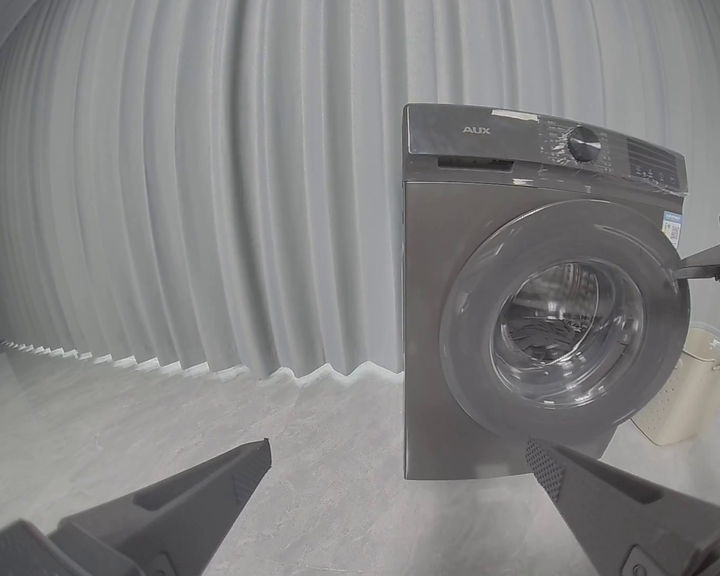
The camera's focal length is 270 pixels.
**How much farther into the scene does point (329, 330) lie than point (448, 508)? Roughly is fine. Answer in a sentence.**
Depth difference is 557 millimeters.

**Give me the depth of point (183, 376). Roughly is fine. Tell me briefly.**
1173 millimeters, roughly.

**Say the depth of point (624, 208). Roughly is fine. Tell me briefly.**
Maybe 346 millimeters.

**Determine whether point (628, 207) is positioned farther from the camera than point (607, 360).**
no

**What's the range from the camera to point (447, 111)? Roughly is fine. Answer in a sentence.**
The depth is 363 millimeters.

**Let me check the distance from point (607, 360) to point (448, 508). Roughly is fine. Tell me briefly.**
Around 518 millimeters.

